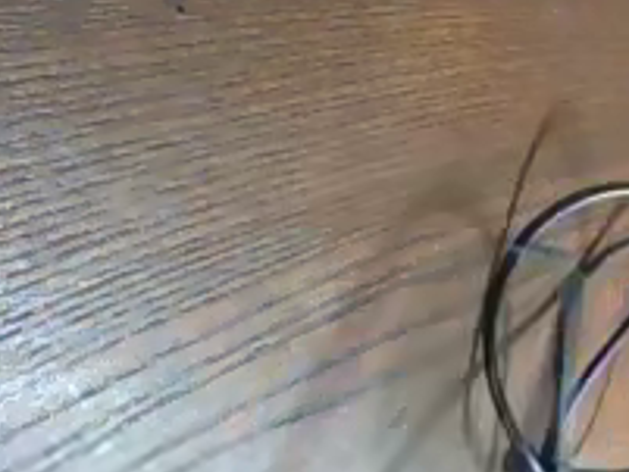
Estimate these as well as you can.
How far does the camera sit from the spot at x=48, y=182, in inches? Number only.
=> 4.9
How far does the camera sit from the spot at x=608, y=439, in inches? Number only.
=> 17.1
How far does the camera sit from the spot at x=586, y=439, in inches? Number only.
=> 15.9
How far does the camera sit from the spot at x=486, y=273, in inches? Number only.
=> 10.5
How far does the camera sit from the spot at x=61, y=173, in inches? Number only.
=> 5.0
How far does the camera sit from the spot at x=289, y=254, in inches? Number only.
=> 7.1
